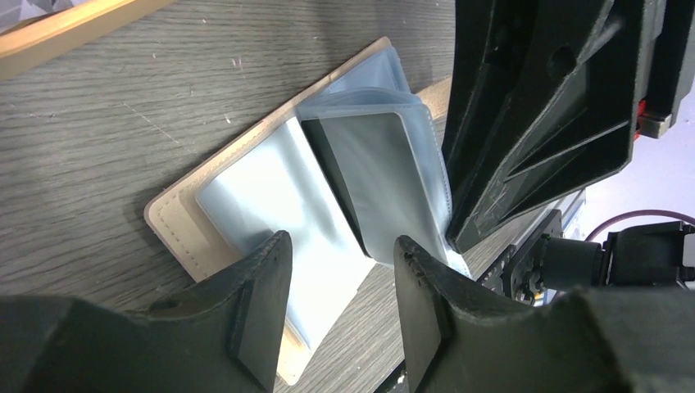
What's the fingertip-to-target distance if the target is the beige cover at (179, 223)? approximately 63 mm
